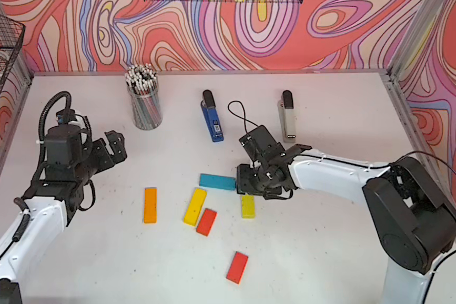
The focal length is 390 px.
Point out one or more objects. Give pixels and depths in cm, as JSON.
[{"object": "beige stapler", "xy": [287, 115], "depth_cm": 107.8}, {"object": "blue stapler", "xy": [209, 103], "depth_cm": 109.1}, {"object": "red wooden block", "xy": [234, 273], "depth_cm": 83.8}, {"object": "metal mesh pencil cup", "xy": [142, 80], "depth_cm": 95.6}]
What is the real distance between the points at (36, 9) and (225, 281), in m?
0.871
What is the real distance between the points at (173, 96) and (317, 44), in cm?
47.8
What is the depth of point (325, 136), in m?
1.075
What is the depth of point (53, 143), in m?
0.655
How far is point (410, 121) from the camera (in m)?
1.161
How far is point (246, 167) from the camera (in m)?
0.880
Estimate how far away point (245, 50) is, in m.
1.209
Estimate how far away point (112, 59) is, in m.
1.227
